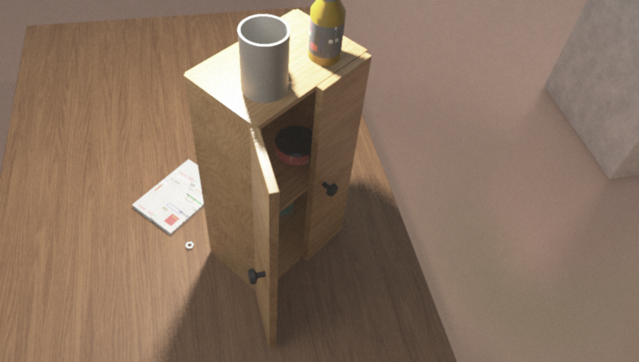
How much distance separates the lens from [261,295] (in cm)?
107.0

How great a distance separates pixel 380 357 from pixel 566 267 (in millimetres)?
1475

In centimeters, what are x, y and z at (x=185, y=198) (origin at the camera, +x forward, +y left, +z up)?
(132.8, 32.0, -4.2)

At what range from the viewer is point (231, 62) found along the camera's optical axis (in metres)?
0.89

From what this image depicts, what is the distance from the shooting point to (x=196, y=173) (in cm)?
137.8

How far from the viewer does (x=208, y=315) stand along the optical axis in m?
1.16

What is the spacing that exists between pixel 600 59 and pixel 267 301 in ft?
7.43

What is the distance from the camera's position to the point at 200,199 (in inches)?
52.33

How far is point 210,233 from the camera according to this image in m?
1.19

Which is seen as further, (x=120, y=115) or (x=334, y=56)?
(x=120, y=115)

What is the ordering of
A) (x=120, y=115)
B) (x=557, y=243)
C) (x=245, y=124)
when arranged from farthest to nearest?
(x=557, y=243) → (x=120, y=115) → (x=245, y=124)

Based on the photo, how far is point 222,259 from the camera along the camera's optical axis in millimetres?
1229

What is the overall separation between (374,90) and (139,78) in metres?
1.55

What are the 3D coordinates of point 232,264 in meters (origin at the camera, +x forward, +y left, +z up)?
(1.205, 0.189, -0.181)

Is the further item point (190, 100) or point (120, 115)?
point (120, 115)

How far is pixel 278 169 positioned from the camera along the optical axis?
3.549 feet

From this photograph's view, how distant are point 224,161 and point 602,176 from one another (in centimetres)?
227.2
